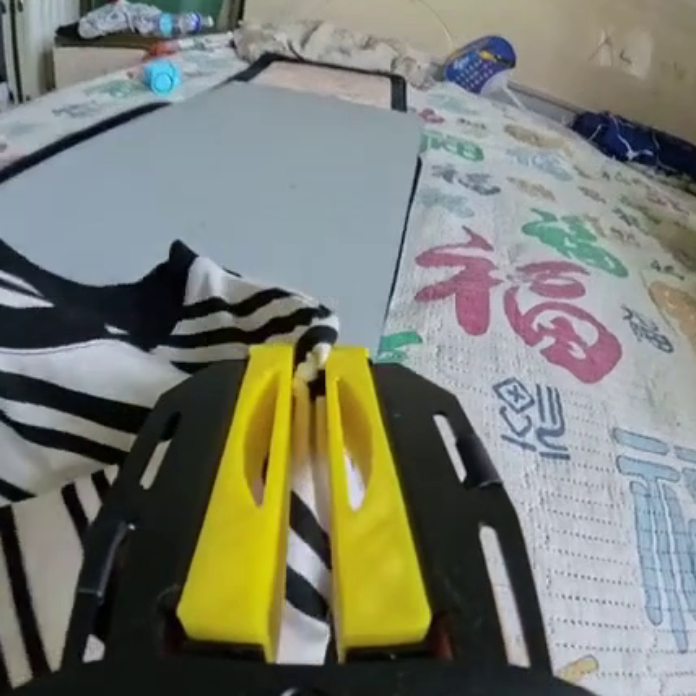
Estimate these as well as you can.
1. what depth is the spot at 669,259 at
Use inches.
roughly 36.4 inches
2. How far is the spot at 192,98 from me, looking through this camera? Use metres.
roughly 1.069 metres
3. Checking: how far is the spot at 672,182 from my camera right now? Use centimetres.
roughly 169.0 centimetres
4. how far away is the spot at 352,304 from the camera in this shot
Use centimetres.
roughly 50.2 centimetres
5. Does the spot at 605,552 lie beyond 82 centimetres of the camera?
no
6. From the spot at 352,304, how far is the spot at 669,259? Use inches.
roughly 34.4 inches
